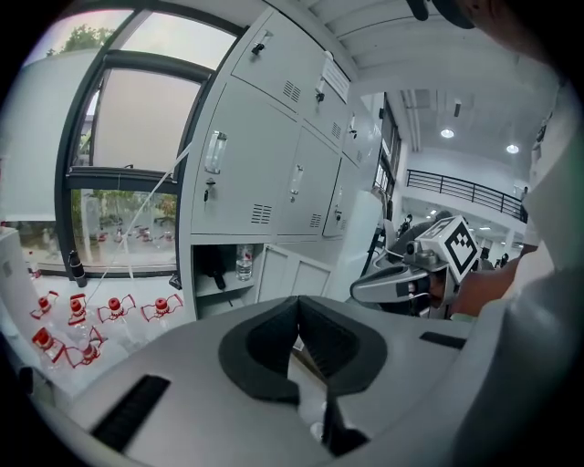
How far is the surface at (384, 196) away from the surface at (394, 144)? I need it in centimetres. Round it. Digits only.
Answer:
375
Does the camera see the surface at (394, 144) at a greater distance than the surface at (409, 206)?
Answer:
no
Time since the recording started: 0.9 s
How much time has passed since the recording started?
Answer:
0.9 s
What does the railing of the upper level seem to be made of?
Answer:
Dark metal
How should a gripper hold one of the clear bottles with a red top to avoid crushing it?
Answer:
Gently, with a light grip
Let me know the depth of the spot at (216, 265). I need it in centimetres. Round it. Digits only.
Answer:
56
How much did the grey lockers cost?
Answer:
The photo can't show what the lockers cost.
How long would a straight line from the spot at (216, 265) to the surface at (392, 284) be? I need it in centimetres. Round it. Digits only.
Answer:
63
